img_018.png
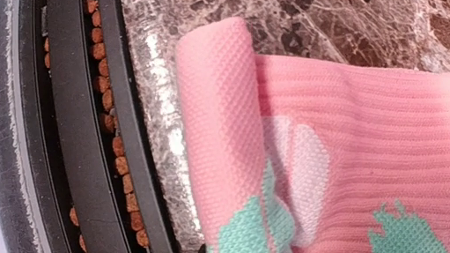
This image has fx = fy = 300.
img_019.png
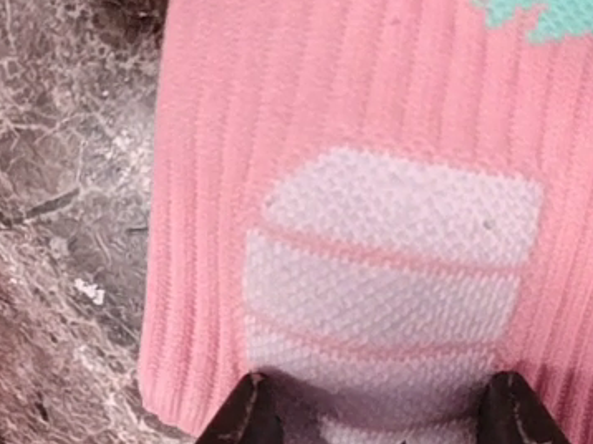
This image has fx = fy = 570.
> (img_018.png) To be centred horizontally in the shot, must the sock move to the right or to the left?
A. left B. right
A.
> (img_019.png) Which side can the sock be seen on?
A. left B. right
B.
